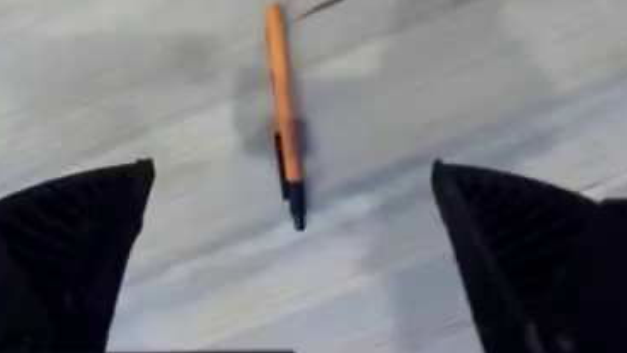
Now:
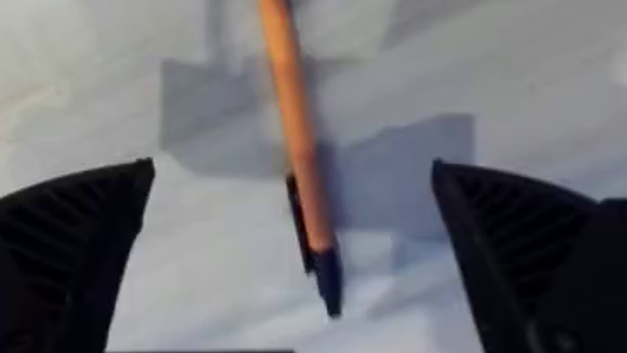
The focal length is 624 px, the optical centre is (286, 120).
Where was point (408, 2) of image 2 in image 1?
[355, 30]
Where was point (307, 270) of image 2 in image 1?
[284, 195]
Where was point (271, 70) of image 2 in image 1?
[269, 67]
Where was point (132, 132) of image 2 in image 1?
[172, 103]
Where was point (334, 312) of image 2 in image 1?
[300, 229]
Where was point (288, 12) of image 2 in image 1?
[283, 31]
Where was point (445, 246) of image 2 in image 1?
[372, 189]
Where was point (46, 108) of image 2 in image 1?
[114, 83]
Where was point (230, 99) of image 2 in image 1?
[241, 84]
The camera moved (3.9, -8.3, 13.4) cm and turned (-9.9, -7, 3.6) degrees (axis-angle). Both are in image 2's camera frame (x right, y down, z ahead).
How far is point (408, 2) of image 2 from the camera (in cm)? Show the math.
Match in image 1: (355, 30)
Lens distortion: small
Corrected for the turn = (355, 30) rotated by (9.9, 7, -3.6) degrees = (429, -94)
Shift in y = -94 - 2 = -96 px
Pixels from centre = -94 - 120 = -214 px
Depth = (focal length * move down - pixels from centre * move ahead) / shift = (624 * (-8.3) - (-214) * 13.4) / (-96) = (-5179.2 - (-2867.6)) / (-96) = -2311.6 / (-96) = 24.1 cm
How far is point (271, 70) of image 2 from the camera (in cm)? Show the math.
Match in image 1: (269, 67)
Lens distortion: small
Corrected for the turn = (269, 67) rotated by (9.9, 7, -3.6) degrees = (339, -46)
Shift in y = -46 - 70 = -116 px
Pixels from centre = -46 - 120 = -166 px
Depth = (focal length * move down - pixels from centre * move ahead) / shift = (624 * (-8.3) - (-166) * 13.4) / (-116) = (-5179.2 - (-2224.4)) / (-116) = -2954.8 / (-116) = 25.5 cm
